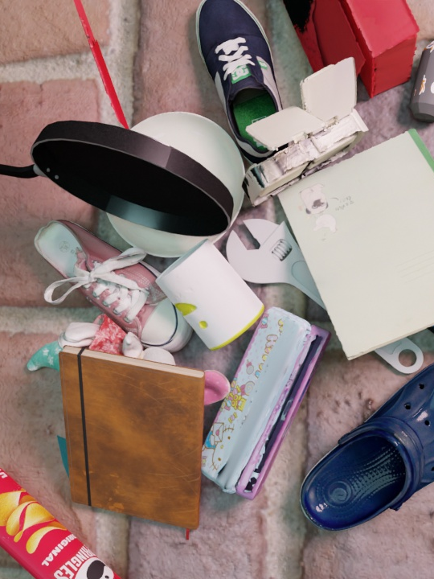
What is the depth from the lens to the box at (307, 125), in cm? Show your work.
Edge pixels: (352, 57), (252, 205)
True size parallel to the image plane ≈ 19.3 cm
Apparent size = √((352 - 252)² + (205 - 57)²) = 179 px
Focal length ≈ 740 px
Distance = focal length · true size / apparent size = 740 · 19.3 / 179 = 79.8 cm
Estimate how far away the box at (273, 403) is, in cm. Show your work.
Edge pixels: (302, 318), (222, 491)
True size parallel to the image plane ≈ 21.8 cm
Apparent size = √((302 - 222)² + (491 - 318)²) = 191 px
Distance = focal length · true size / apparent size = 740 · 21.8 / 191 = 84.5 cm
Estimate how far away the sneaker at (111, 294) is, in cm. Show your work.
Edge pixels: (46, 224), (189, 339)
True size parallel to the image plane ≈ 22.4 cm
Apparent size = √((189 - 46)² + (339 - 224)²) = 184 px
Distance = focal length · true size / apparent size = 740 · 22.4 / 184 = 90.1 cm
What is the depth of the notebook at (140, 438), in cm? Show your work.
Edge pixels: (129, 357), (129, 516)
True size parallel to the image plane ≈ 18.3 cm
Apparent size = 516 - 357 = 159 px
Distance = focal length · true size / apparent size = 740 · 18.3 / 159 = 85.2 cm
